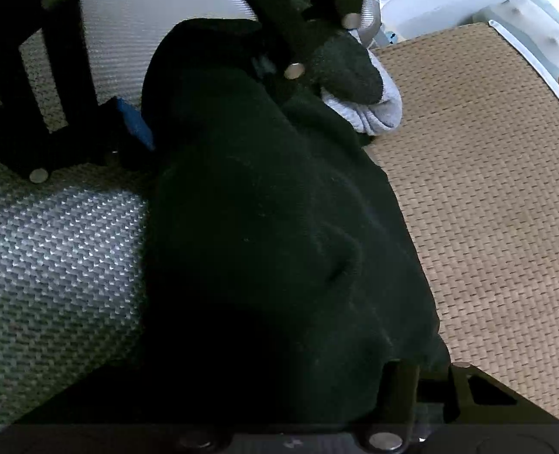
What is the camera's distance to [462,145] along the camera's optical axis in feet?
1.37

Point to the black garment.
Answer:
(268, 224)

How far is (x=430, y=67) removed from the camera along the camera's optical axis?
0.48m

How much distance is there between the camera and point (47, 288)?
0.08 meters

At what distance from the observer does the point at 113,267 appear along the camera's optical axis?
101 mm

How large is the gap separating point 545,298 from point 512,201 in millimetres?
140

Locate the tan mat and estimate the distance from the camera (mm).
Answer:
[505, 224], 355 mm

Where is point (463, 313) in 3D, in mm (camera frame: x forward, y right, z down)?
(342, 228, 101)

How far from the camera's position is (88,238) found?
3.85 inches

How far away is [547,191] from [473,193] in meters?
0.12

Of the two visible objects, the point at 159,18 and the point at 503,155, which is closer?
the point at 159,18

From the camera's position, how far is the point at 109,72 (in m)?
0.13

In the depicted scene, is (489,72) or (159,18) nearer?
(159,18)

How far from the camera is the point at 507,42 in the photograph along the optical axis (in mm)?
414

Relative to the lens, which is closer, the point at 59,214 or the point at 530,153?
the point at 59,214

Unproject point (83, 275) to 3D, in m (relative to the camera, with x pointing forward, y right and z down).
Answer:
(0.091, -0.064, 0.014)

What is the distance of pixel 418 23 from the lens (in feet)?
1.92

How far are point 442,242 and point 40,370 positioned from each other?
426 millimetres

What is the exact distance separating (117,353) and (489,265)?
41.2cm
